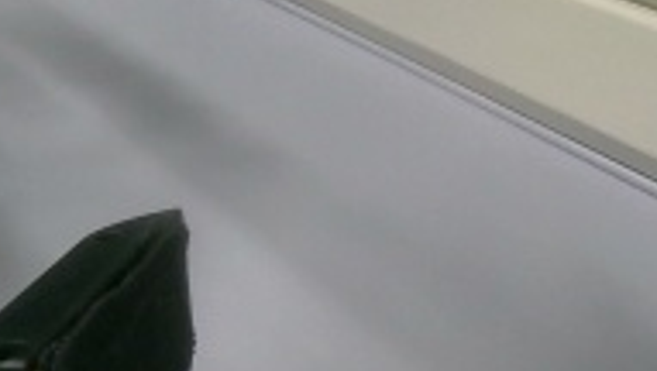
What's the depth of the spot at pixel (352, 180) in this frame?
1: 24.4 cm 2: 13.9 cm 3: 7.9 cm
1
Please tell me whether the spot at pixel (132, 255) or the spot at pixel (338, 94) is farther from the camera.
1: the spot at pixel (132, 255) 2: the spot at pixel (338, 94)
2
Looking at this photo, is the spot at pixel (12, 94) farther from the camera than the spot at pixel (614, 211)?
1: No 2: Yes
2
